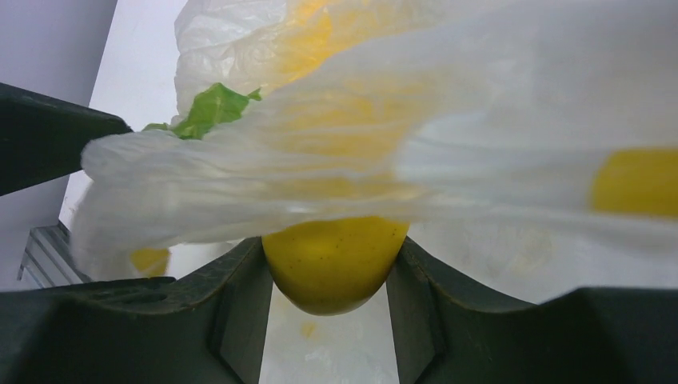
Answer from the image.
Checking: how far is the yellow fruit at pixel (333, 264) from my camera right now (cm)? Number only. 10.1
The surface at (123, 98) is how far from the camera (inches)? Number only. 16.3
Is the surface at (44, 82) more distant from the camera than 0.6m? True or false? False.
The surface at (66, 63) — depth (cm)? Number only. 44.7
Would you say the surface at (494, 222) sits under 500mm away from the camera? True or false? True.
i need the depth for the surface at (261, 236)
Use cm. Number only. 12.1
